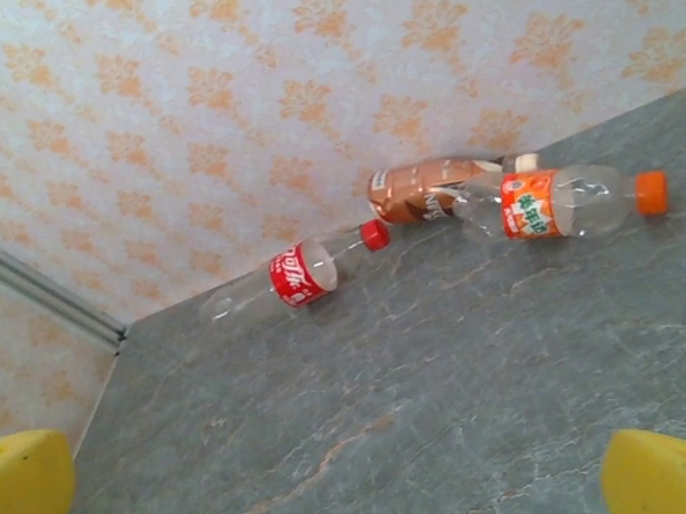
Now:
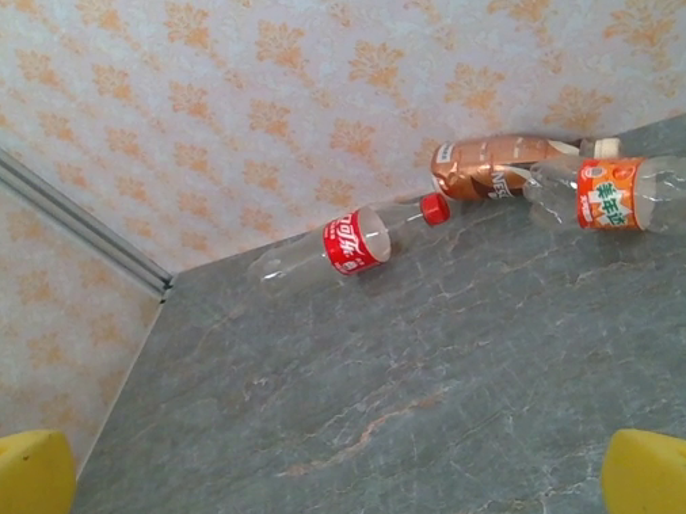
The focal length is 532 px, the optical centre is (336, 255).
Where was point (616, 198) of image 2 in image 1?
[536, 208]
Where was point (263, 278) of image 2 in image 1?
[214, 318]
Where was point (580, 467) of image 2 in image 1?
[528, 469]
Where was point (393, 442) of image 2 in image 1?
[351, 468]
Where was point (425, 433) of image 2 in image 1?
[380, 454]
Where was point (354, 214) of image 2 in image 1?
[298, 246]
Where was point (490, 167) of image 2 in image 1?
[422, 190]
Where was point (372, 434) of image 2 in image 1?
[330, 462]
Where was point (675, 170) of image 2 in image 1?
[585, 177]
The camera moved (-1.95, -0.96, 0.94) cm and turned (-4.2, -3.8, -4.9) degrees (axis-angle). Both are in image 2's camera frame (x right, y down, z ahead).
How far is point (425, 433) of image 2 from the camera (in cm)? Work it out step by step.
Match in image 1: (380, 454)
Lens distortion: small
With the camera's turn undone = (380, 454) rotated by (4.2, 3.8, 4.9) degrees = (399, 416)
Shift in x = 399 - 425 = -26 px
Pixels from centre = 399 - 336 = 63 px
Depth = (focal length * move right - pixels from centre * move ahead) / shift = (532 * (-1.95) - 63 * 0.94) / (-26) = (-1037.4 - 59.22) / (-26) = -1096.62 / (-26) = 42.2 cm
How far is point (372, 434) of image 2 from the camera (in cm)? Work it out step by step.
Match in image 1: (330, 462)
Lens distortion: small
With the camera's turn undone = (330, 462) rotated by (4.2, 3.8, 4.9) degrees = (349, 419)
Shift in x = 349 - 372 = -23 px
Pixels from centre = 349 - 336 = 13 px
Depth = (focal length * move right - pixels from centre * move ahead) / shift = (532 * (-1.95) - 13 * 0.94) / (-23) = (-1037.4 - 12.22) / (-23) = -1049.62 / (-23) = 45.6 cm
